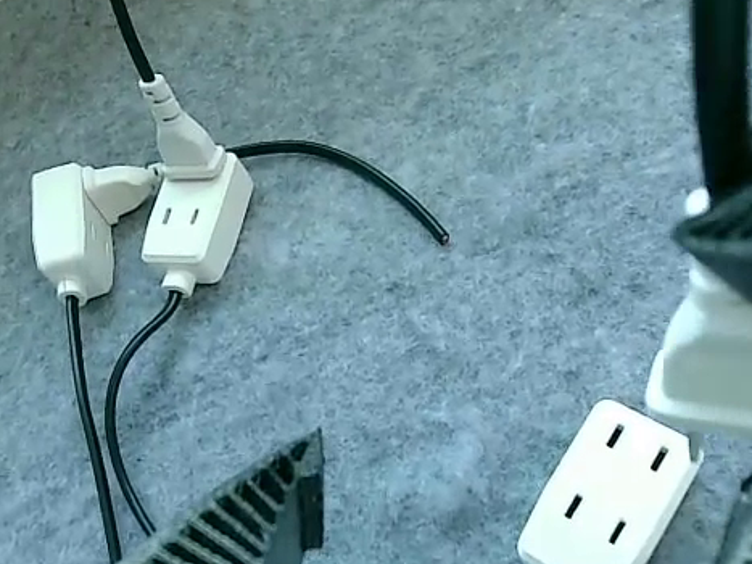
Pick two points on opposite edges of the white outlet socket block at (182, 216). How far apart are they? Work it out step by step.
Real span: about 3.2 cm
Opposite edges: (153, 207), (237, 233)
Apparent span = sqrt((237 - 153)^2 + (233 - 207)^2) = 88 px
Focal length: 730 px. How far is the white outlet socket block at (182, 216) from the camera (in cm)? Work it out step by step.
Distance = focal length * real span / apparent span = 730 * 3.2 / 88 = 26.5 cm
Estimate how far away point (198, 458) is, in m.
0.245
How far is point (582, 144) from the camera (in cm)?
25.4
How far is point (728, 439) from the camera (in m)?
0.201
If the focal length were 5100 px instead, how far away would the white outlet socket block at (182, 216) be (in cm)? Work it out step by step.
Distance = focal length * real span / apparent span = 5100 * 3.2 / 88 = 185.5 cm
